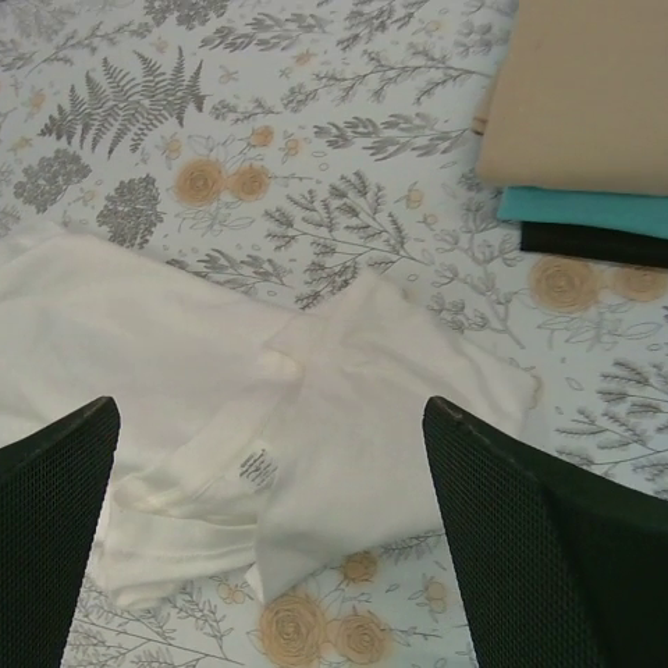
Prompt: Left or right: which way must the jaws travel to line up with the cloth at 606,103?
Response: right

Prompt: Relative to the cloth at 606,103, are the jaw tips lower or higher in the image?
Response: lower

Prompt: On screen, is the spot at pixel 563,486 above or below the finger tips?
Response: below

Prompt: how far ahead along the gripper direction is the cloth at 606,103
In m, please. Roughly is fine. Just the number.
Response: 0.18

